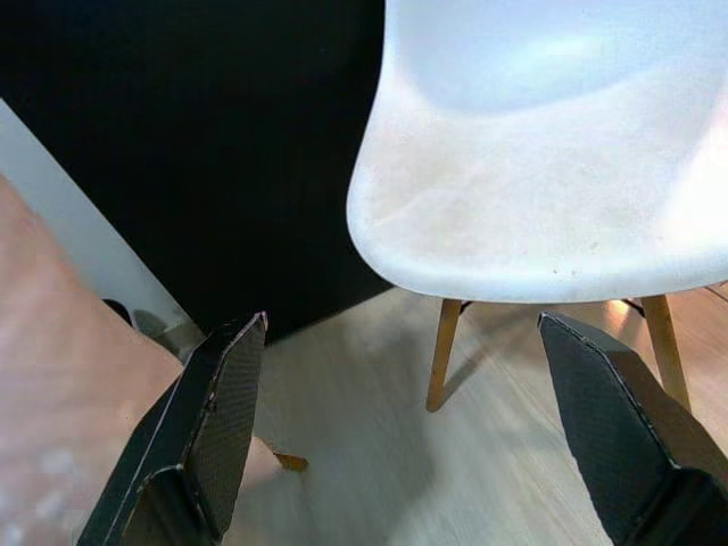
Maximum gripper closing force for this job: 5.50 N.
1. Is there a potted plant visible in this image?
No, no potted plant is visible.
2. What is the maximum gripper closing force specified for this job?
5.50 N
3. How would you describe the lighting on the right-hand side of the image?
Bright, with overexposed highlights.
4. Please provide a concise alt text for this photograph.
A white chair with wooden legs stands on a pale wood-look floor, seen between two dark gripper fingers.
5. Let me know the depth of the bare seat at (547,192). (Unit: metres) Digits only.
0.473
